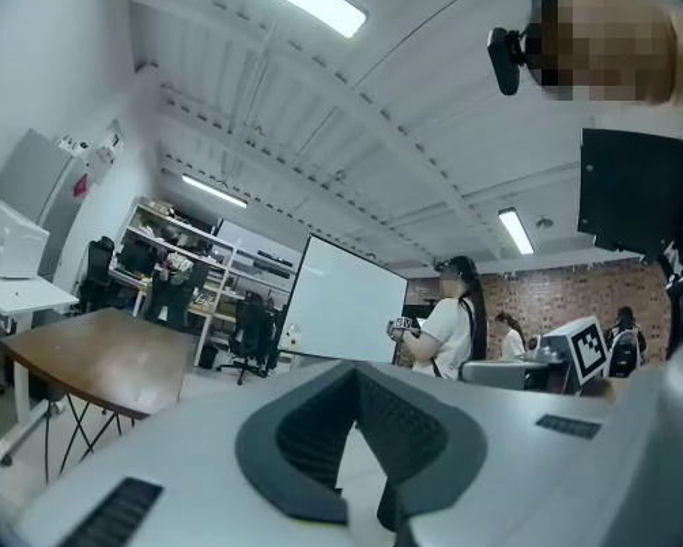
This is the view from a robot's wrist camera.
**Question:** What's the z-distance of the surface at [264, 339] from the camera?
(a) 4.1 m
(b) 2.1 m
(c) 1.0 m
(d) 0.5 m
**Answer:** (a) 4.1 m

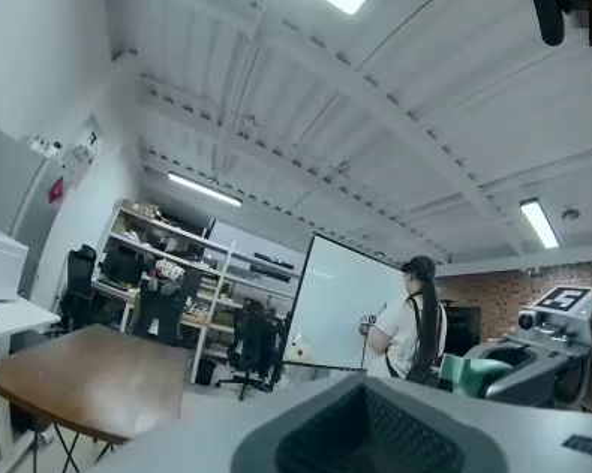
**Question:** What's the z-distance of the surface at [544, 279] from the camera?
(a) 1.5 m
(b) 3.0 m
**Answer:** (b) 3.0 m

